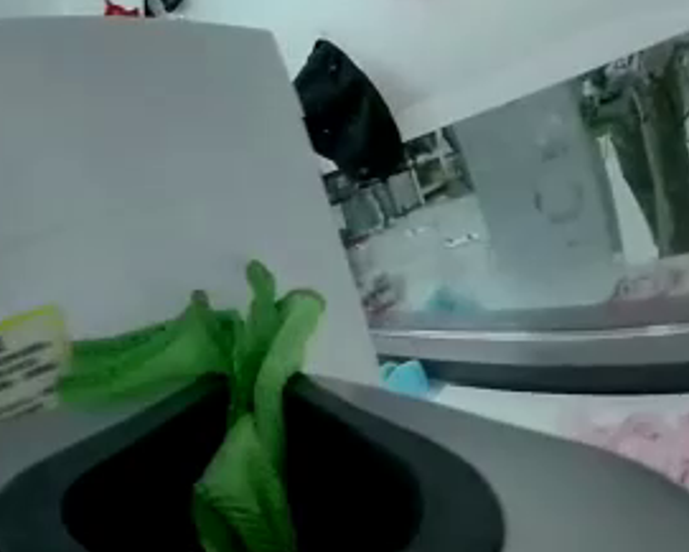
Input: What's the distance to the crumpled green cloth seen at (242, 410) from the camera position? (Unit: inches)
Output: 4.1
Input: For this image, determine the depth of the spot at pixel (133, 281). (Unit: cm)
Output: 10.9
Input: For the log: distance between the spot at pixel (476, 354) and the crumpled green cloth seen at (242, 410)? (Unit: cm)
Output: 56.4
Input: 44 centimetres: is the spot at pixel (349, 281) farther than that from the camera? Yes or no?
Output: No
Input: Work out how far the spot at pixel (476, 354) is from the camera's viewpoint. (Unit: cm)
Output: 61.2
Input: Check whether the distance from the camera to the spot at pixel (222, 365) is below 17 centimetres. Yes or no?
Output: Yes
